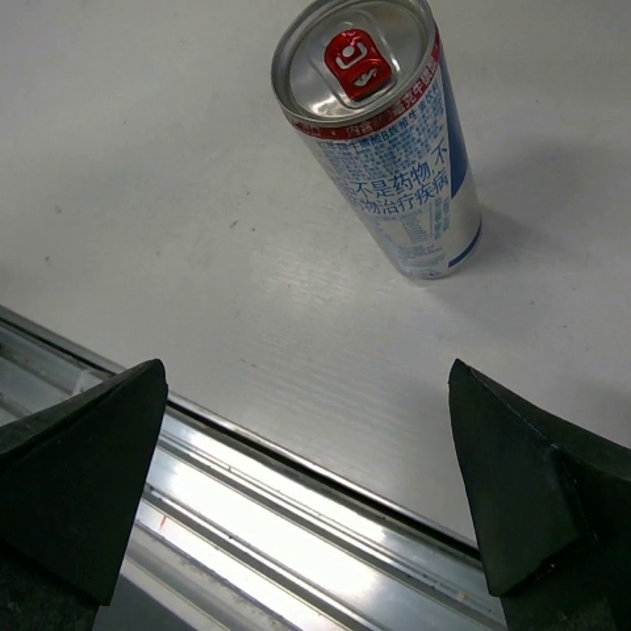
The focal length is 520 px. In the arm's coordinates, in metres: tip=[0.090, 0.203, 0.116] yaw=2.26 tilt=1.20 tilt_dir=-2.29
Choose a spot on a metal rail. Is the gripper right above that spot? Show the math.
Metal rail: at (287, 526)
Going straight down, the gripper lands at: (405, 414)
Gap right in the picture ≈ -0.062 m
Gap up in the picture ≈ -0.053 m
Picture right, in the arm's axes = (cos(yaw), sin(yaw)) = (cos(2.26), sin(2.26)) = (-0.636, 0.772)
Picture up, in the arm's axes = (-sin(yaw), cos(yaw)) = (-0.772, -0.636)
Move = gap right × picture right + gap up × picture up = -0.062 × (-0.636, 0.772) + (-0.053) × (-0.772, -0.636) = (0.080, -0.014) m
Goal = tip + move = (0.090, 0.203) + (0.080, -0.014) = (0.170, 0.189) m
Length of the move = √(0.080² + (-0.014)²) = 0.081 m
Lined up (within 0.02 m)? 0.081 ≥ 0.02, so no
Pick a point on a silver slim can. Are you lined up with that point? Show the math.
Silver slim can: at (384, 145)
Going straight down, the gripper lands at: (405, 414)
Gap right in the picture ≈ 0.027 m, ignoring height (the point only appears left of the landing spot because of the viewpoint)
Gap up in the picture ≈ 0.069 m
Picture right, in the arm's axes = (cos(yaw), sin(yaw)) = (cos(2.26), sin(2.26)) = (-0.636, 0.772)
Picture up, in the arm's axes = (-sin(yaw), cos(yaw)) = (-0.772, -0.636)
Move = gap right × picture right + gap up × picture up = 0.027 × (-0.636, 0.772) + 0.069 × (-0.772, -0.636) = (-0.070, -0.023) m
Goal = tip + move = (0.090, 0.203) + (-0.070, -0.023) = (0.020, 0.180) m
Length of the move = √((-0.070)² + (-0.023)²) = 0.074 m
Lined up (within 0.02 m)? 0.074 ≥ 0.02, so no
